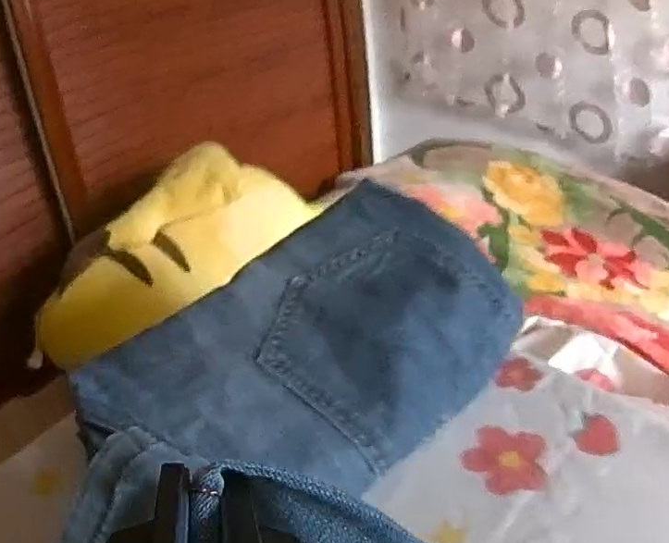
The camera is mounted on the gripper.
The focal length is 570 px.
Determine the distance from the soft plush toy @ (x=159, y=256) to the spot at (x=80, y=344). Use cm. 13.7
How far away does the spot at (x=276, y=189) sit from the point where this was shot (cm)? 75.4
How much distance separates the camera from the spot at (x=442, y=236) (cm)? 39.0
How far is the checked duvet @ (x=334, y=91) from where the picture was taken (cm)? not found
